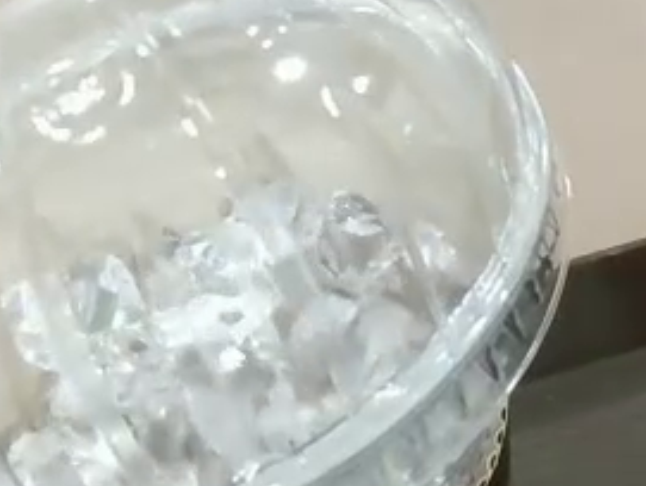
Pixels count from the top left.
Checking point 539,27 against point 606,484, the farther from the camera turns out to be point 539,27.
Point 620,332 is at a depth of 240 mm.
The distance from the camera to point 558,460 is 223 mm.
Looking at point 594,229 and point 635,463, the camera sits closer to point 635,463.
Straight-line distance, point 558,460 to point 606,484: 15 mm.
